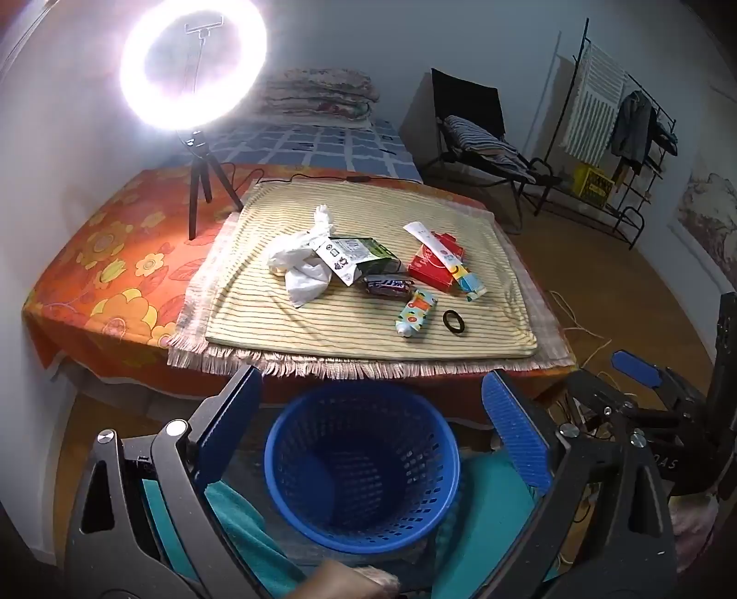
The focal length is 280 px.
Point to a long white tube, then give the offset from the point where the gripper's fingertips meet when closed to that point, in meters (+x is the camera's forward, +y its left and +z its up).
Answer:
(445, 258), offset (0.357, -0.135, 0.092)

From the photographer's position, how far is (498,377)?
10.1 cm

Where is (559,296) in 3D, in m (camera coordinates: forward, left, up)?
(1.088, -0.870, -0.024)

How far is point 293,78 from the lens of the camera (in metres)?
1.10

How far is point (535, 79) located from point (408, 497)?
2.60 metres

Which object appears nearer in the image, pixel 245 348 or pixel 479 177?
pixel 245 348

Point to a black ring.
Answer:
(454, 321)

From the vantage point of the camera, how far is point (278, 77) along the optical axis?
3.596 ft

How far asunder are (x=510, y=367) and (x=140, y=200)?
0.94 m

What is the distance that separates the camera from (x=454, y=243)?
55.5 cm

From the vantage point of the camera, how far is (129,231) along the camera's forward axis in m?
0.47

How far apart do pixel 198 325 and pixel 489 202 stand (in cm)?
181.5

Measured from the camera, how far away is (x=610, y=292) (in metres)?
1.24

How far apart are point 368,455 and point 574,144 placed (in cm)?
224.1

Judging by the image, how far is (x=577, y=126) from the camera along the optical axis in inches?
53.22

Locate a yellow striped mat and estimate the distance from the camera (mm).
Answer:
(277,318), 377 mm

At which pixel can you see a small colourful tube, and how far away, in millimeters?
[415,314], 415 millimeters

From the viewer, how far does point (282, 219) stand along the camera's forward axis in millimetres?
537

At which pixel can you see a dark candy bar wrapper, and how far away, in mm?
(386,287), 428 mm

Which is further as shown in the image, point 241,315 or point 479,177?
point 479,177

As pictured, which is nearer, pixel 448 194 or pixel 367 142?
pixel 448 194

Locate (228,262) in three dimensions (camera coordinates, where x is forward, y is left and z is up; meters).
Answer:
(0.424, 0.229, 0.046)

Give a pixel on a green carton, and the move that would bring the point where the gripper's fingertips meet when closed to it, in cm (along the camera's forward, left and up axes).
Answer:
(364, 258), offset (29.0, 0.6, 8.3)
